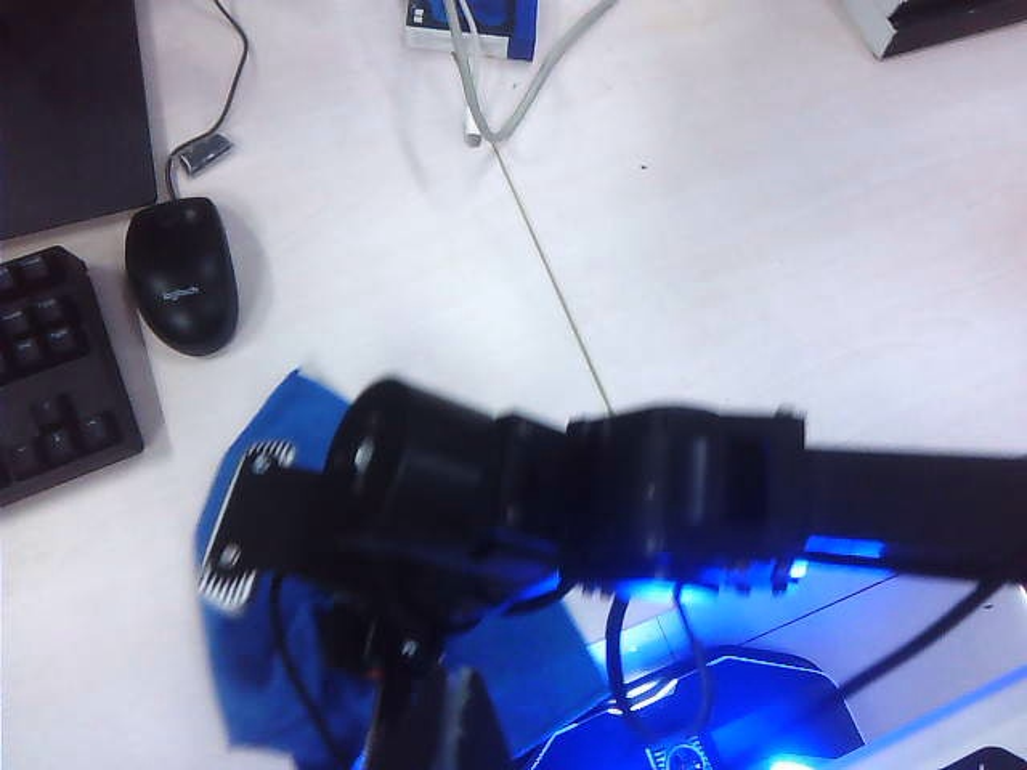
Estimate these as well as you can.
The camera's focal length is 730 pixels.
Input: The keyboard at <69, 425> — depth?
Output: The camera is separated from the keyboard at <69, 425> by 424 millimetres.
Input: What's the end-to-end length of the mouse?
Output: The maximum extent of the mouse is roughly 104 millimetres.
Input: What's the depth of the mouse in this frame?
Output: Along the camera's viewing axis, the mouse is 451 millimetres out.
